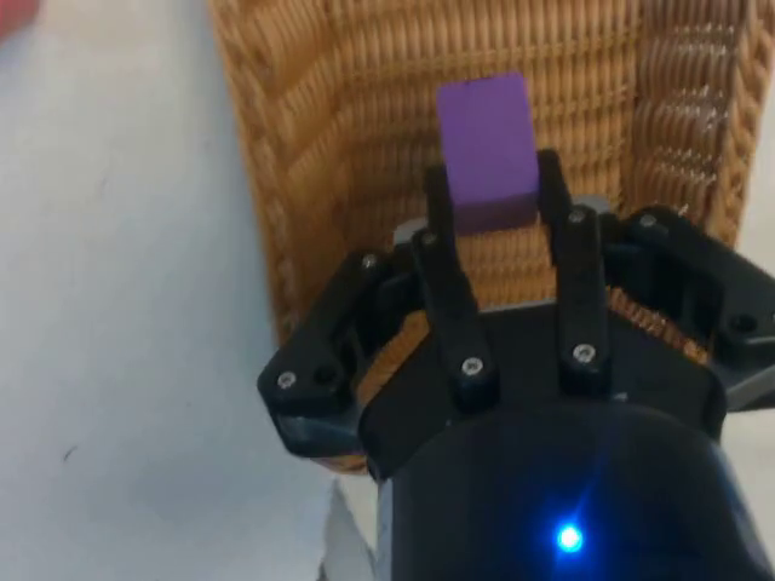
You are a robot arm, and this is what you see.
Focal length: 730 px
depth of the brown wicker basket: 31 cm
